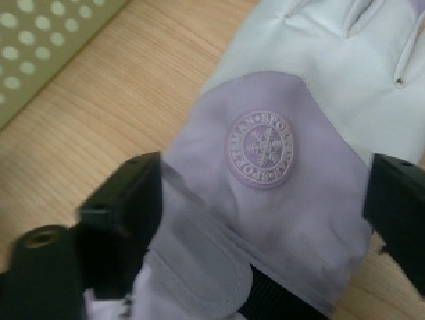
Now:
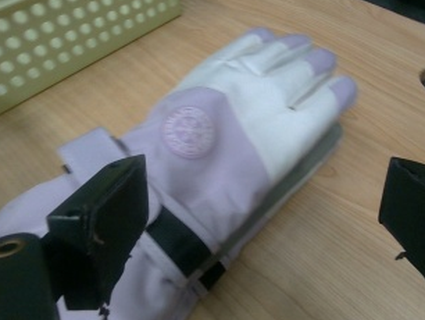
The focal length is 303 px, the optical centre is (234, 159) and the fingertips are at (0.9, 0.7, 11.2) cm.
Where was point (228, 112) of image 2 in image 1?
[307, 103]
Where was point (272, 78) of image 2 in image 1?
[362, 37]
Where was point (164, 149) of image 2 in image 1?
[236, 183]
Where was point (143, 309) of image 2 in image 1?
out of view
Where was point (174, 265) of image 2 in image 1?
out of view
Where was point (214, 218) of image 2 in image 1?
[324, 271]
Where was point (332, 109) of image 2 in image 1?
out of view
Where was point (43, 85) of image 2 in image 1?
[44, 79]
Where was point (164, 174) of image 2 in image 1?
[244, 218]
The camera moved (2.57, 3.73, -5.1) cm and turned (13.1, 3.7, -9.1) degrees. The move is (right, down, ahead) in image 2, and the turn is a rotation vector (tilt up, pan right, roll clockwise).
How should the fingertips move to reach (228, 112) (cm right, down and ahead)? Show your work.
Match in image 1: (307, 103)
Lens distortion: small
Without the rotation = (307, 103) rotated by (-13.1, -3.7, 9.1) degrees = (288, 183)
Disparity in y = 183 − 112 = 71 px
Pixels from centre = 183 − 159 = 24 px
Depth = (focal length × move down − pixels from centre × move ahead) / disparity = (303 × 3.73 − 24 × (-5.1)) / 71 = (1130.19 − (-122.4)) / 71 = 1252.59 / 71 = 17.6 cm
Right of the camera = (x − centre x) × depth / focal length = (228 − 234) × 17.6 / 303 = -0.3 cm
Down from the camera = (y − centre y) × depth / focal length = (112 − 159) × 17.6 / 303 = -2.7 cm
Offset = (right, down, depth) − fingertips = (-0.3, -2.7, 17.6) − (0.9, 0.7, 11.2) = (-1.2, -3.4, 6.4) cm
If I closed now, would that point be between the fingertips? no
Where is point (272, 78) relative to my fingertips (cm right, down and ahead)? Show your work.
Match in image 1: (362, 37)
Lens distortion: small
Without the rotation = (362, 37) rotated by (-13.1, -3.7, 9.1) degrees = (344, 132)
Disparity in x = 344 − 272 = 72 px
Pixels from centre = 344 − 234 = 110 px
Depth = (focal length × move right − pixels from centre × move ahead) / disparity = (303 × 2.57 − 110 × (-5.1)) / 72 = (778.71 − (-561)) / 72 = 1339.71 / 72 = 18.6 cm
Right of the camera = (x − centre x) × depth / focal length = (272 − 234) × 18.6 / 303 = 2.3 cm
Down from the camera = (y − centre y) × depth / focal length = (78 − 159) × 18.6 / 303 = -5.0 cm
Offset = (right, down, depth) − fingertips = (2.3, -5.0, 18.6) − (0.9, 0.7, 11.2) = (1.4, -5.7, 7.4) cm
If I closed now, would that point be between the fingertips? no
